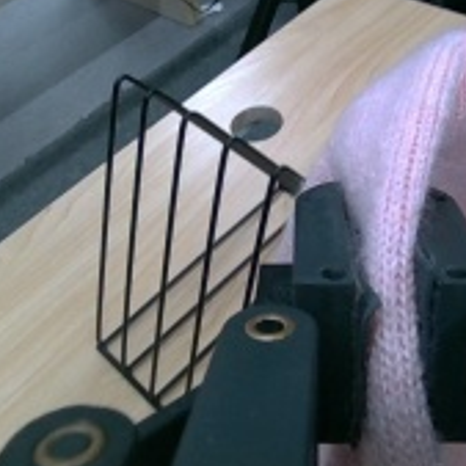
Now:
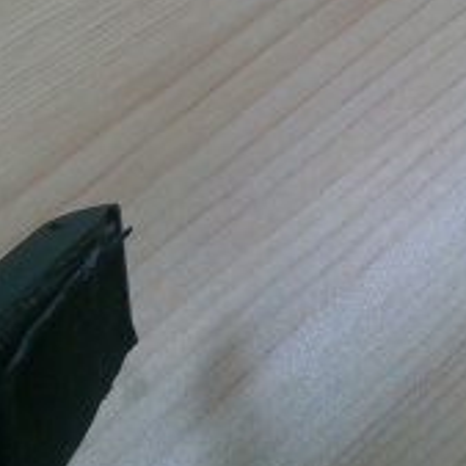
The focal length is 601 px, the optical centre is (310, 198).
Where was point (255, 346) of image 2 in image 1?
out of view
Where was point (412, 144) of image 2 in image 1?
out of view
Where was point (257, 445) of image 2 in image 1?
out of view
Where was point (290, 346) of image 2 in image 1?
out of view
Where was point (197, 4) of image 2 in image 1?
out of view
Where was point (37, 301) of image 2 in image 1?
on the gripper
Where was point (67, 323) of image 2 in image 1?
on the gripper
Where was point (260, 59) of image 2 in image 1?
out of view
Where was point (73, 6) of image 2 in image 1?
out of view
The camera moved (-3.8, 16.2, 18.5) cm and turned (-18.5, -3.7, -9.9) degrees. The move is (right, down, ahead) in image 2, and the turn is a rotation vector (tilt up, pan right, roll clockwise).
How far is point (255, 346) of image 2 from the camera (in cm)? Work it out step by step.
Same point in image 1: out of view, so can't triangulate
Depth: about 13.4 cm
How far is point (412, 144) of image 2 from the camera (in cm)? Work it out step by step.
Same point in image 1: out of view, so can't triangulate
Depth: about 15.1 cm
